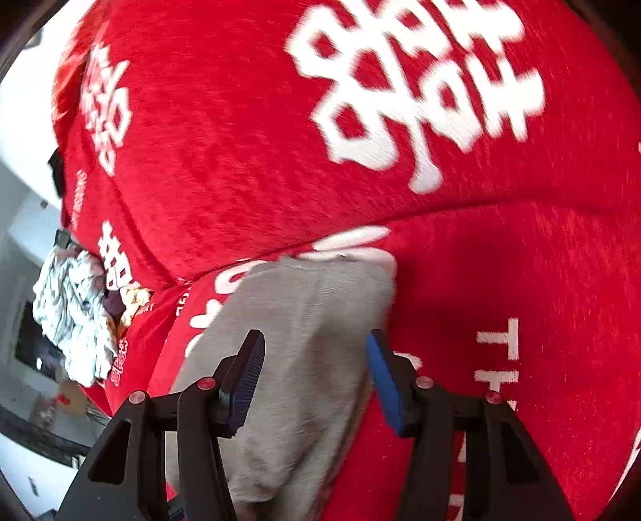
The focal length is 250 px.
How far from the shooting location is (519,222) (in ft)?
0.534

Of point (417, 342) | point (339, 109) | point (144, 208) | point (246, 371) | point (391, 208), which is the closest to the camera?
point (246, 371)

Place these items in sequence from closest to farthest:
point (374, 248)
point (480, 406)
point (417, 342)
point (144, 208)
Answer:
point (480, 406)
point (417, 342)
point (374, 248)
point (144, 208)

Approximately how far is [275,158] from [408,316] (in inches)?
6.87

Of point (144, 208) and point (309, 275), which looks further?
point (144, 208)

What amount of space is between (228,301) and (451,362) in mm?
239

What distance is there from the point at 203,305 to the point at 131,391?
37.4 centimetres

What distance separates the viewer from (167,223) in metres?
0.322

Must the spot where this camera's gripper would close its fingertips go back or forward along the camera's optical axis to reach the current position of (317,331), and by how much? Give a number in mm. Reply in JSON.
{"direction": "forward", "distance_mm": 56}

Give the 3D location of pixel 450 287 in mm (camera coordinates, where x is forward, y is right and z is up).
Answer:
(178, 110, -12)

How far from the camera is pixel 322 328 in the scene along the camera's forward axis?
186 mm

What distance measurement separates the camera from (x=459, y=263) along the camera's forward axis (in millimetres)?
185

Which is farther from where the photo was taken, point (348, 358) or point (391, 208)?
point (391, 208)

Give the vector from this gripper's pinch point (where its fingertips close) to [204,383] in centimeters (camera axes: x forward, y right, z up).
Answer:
(-5.3, -4.1, -0.3)

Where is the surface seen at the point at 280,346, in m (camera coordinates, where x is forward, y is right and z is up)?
(0.191, -0.027, -0.059)

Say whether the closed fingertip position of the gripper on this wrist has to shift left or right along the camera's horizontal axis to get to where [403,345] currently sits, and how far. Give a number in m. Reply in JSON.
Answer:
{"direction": "right", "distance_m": 0.067}

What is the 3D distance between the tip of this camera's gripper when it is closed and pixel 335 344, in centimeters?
5.1

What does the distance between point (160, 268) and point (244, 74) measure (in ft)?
1.627

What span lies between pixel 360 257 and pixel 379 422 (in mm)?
163

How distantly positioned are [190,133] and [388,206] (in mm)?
215

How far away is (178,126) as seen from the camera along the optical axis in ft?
0.657

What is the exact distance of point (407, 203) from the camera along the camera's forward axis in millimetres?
207

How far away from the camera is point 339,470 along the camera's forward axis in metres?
0.136

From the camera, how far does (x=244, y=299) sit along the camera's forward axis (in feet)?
0.864

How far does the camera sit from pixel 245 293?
27.2cm

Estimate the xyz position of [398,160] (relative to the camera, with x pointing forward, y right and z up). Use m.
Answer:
(0.166, 0.064, 0.087)

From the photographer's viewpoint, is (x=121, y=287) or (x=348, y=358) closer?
(x=348, y=358)
